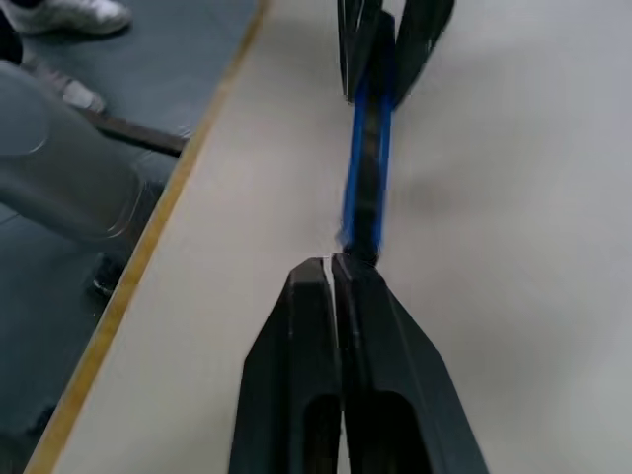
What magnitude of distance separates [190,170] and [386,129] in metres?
0.092

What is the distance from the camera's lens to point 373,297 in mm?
73

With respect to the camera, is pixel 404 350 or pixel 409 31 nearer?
pixel 404 350

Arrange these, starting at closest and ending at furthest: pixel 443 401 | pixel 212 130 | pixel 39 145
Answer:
1. pixel 443 401
2. pixel 212 130
3. pixel 39 145

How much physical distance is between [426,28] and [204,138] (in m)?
0.107

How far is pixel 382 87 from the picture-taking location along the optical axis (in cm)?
13.3

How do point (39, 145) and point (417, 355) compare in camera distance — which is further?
point (39, 145)

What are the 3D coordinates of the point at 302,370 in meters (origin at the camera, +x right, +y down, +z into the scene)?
(-0.001, 0.021, 0.061)

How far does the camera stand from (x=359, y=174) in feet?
0.404

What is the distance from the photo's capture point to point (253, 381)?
0.204ft

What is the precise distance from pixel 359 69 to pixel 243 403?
0.110m

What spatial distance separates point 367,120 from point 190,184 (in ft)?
0.281

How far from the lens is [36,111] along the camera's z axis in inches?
11.24

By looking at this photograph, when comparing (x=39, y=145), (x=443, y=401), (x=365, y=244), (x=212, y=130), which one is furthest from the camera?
(x=39, y=145)

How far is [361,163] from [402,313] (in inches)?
2.62

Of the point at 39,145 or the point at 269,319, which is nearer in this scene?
the point at 269,319

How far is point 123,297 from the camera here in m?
0.152

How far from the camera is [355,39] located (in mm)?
124

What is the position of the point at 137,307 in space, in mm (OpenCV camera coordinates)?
(-68, 28, 153)

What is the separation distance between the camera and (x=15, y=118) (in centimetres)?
27.0

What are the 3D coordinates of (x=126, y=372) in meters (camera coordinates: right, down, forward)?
(-0.069, 0.051, 0.144)

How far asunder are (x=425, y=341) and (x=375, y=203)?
0.187ft

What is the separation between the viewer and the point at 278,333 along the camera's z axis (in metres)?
0.068
